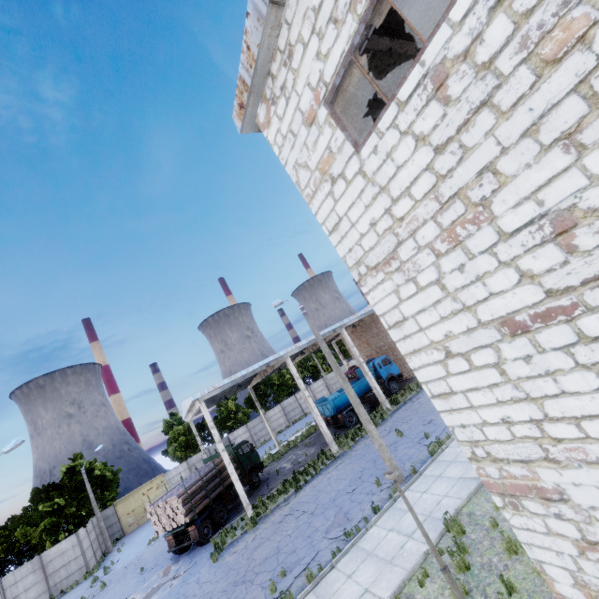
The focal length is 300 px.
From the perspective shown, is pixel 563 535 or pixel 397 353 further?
pixel 397 353

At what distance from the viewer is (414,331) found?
470 cm

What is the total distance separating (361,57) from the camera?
248 inches

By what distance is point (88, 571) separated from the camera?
2697 cm

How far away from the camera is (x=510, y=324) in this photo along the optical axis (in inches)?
138

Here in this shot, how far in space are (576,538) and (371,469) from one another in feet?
44.5

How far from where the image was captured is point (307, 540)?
12.6 m

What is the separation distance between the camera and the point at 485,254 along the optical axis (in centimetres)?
348

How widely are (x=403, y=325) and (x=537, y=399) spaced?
73.9 inches

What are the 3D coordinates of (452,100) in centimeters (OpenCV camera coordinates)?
(165, -215, 324)

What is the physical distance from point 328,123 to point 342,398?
2492cm

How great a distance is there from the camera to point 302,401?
49.7 metres

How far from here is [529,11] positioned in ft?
8.39

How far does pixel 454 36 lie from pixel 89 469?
50.6 metres

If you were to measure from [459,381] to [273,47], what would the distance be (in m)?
6.19

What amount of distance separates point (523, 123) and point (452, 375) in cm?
320

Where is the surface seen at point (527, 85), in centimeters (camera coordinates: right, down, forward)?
(207, -194, 272)

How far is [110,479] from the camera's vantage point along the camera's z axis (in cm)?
3756

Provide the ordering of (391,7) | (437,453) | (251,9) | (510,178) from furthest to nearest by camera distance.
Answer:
(437,453) → (391,7) → (251,9) → (510,178)

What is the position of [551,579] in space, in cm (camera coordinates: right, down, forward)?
(353, 392, 419)

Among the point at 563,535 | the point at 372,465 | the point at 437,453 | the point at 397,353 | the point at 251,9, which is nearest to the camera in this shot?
the point at 563,535

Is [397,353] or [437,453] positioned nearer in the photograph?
[437,453]

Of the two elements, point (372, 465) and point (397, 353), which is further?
point (397, 353)
